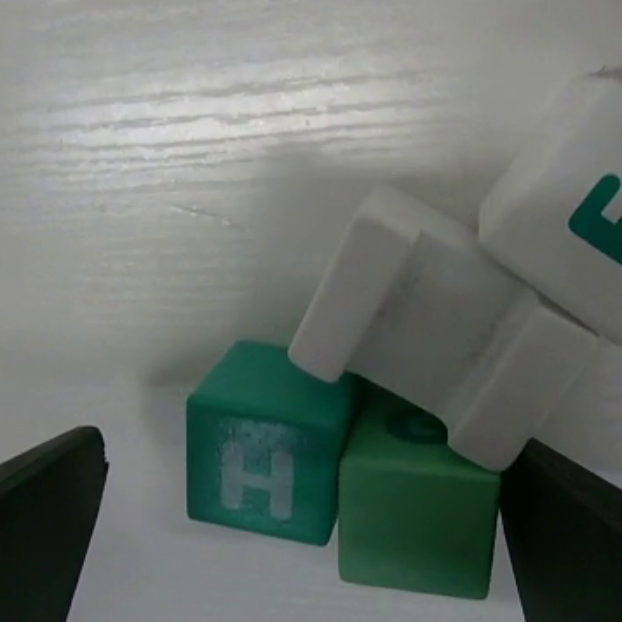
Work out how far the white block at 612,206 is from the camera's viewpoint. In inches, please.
3.9 inches, roughly.
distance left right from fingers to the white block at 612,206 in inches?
Should be 1.9 inches to the right.
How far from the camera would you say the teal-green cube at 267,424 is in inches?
Around 4.9 inches.
